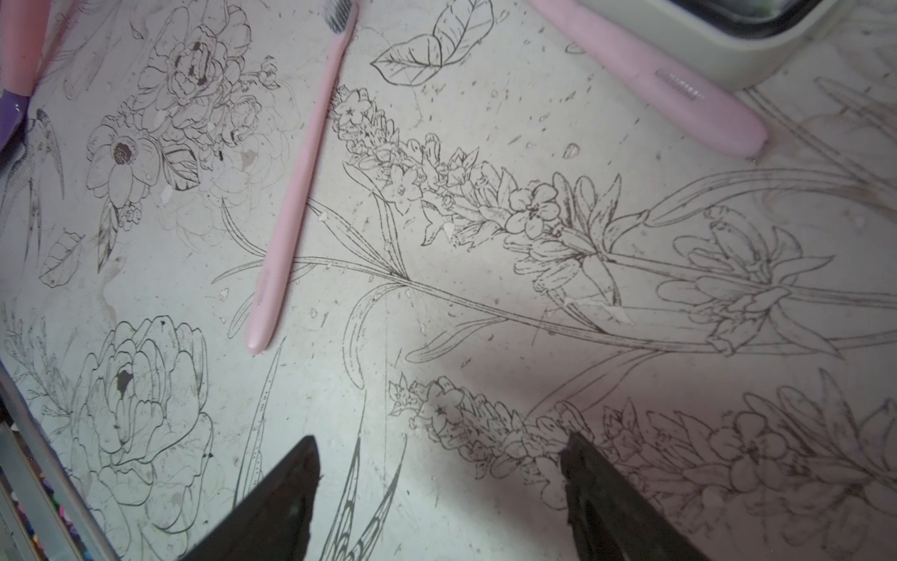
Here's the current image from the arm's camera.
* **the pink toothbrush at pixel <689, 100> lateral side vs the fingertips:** Right
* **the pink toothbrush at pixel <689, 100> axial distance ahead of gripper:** 6.7 centimetres
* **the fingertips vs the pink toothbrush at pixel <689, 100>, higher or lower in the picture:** Lower
